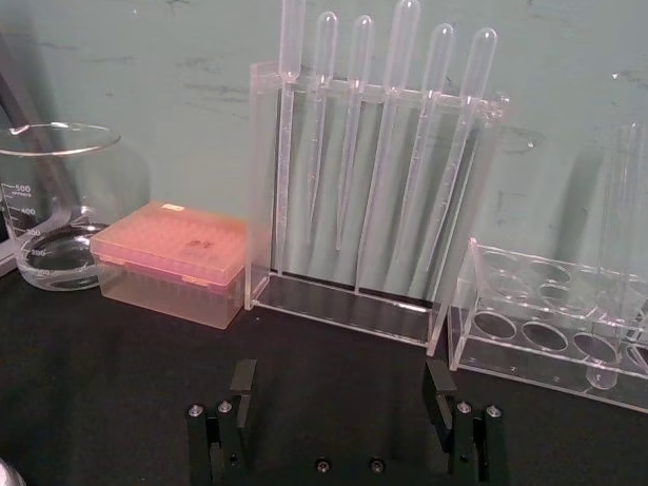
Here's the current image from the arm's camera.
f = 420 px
What's the camera's distance to pixel <329, 50>?
[a] 47cm [b] 18cm [c] 30cm
Answer: c
Camera-to-pixel <349, 211> range?
[a] 36cm [b] 73cm
Answer: a
Looking at this photo, what's the depth of pixel <228, 139>?
[a] 57cm [b] 35cm [c] 151cm [d] 93cm
Answer: b
How far is pixel <71, 401> from me, looking through this camera?
[a] 25cm [b] 8cm [c] 17cm [d] 11cm
Answer: a
What's the z-distance of pixel <611, 20> from the camera?
[a] 17cm [b] 26cm
Answer: b
Q: distance between pixel <412, 288> and pixel <538, 357>?
[a] 24cm [b] 12cm [c] 5cm
Answer: b
